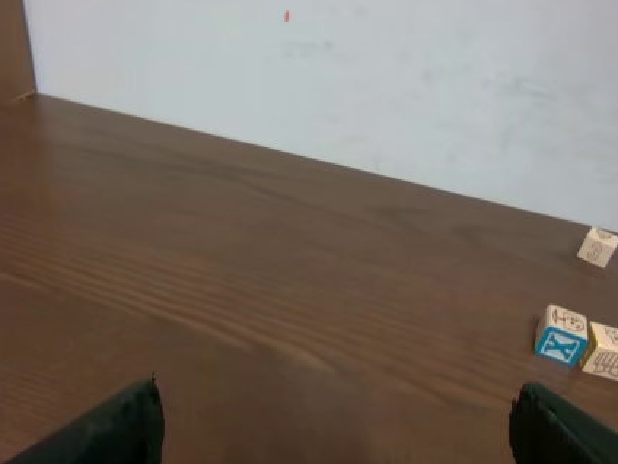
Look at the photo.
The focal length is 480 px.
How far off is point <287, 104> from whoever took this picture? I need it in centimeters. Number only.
60.5
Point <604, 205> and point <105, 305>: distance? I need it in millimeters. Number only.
553
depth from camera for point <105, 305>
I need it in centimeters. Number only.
35.2
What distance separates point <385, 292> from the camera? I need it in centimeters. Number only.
40.6
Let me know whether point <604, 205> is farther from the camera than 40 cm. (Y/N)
Y
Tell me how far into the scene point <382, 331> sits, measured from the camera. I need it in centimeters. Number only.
36.4
